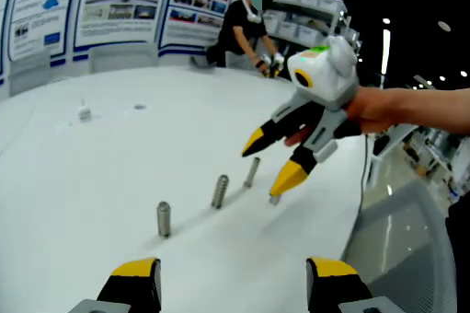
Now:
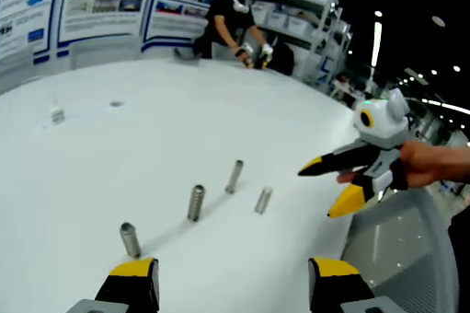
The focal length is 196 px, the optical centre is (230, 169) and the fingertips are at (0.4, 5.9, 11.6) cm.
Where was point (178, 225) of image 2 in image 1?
[203, 210]
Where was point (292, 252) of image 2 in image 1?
[304, 245]
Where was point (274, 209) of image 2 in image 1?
[287, 202]
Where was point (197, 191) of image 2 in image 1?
[222, 180]
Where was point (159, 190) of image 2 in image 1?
[185, 181]
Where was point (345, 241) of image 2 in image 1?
[350, 236]
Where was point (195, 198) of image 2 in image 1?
[220, 186]
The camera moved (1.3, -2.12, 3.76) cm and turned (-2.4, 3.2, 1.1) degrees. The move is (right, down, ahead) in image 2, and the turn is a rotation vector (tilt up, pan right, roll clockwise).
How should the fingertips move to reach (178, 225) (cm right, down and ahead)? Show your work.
Match in image 1: (203, 210)
Lens distortion: small
Without the rotation = (203, 210) rotated by (2.4, -3.2, -1.1) degrees = (193, 202)
Shift in y = 202 - 225 = -23 px
Pixels from centre = 202 - 169 = 33 px
Depth = (focal length * move down - pixels from centre * move ahead) / shift = (196 * (-2.12) - 33 * 3.76) / (-23) = (-415.52 - 124.08) / (-23) = -539.6 / (-23) = 23.5 cm
Right of the camera ≈ -6.5 cm
Down from the camera ≈ 7.0 cm
Offset = (right, down, depth) - fingertips = (-6.5, 7.0, 23.5) - (0.4, 5.9, 11.6) = (-6.9, 1.1, 11.9) cm
If I closed now, would that point be between the fingertips? no
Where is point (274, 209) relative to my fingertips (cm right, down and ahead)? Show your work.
Match in image 1: (287, 202)
Lens distortion: small
Without the rotation = (287, 202) rotated by (2.4, -3.2, -1.1) degrees = (276, 192)
Shift in y = 192 - 209 = -17 px
Pixels from centre = 192 - 169 = 23 px
Depth = (focal length * move down - pixels from centre * move ahead) / shift = (196 * (-2.12) - 23 * 3.76) / (-17) = (-415.52 - 86.48) / (-17) = -502 / (-17) = 29.5 cm
Right of the camera ≈ 6.9 cm
Down from the camera ≈ 6.2 cm
Offset = (right, down, depth) - fingertips = (6.9, 6.2, 29.5) - (0.4, 5.9, 11.6) = (6.5, 0.3, 17.9) cm
If I closed now, would that point be between the fingertips? no
